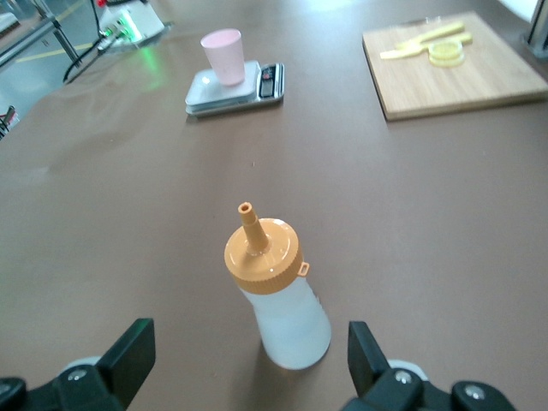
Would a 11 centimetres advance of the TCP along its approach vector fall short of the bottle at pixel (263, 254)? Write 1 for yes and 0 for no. 0
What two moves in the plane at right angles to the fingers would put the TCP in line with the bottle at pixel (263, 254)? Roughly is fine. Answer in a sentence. 0 centimetres to the right and 2 centimetres up should do it.
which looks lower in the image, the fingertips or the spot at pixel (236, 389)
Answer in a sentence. The spot at pixel (236, 389) is lower in the image.
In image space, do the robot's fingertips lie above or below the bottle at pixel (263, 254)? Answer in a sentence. The robot's fingertips appear below the bottle at pixel (263, 254) in the shot.
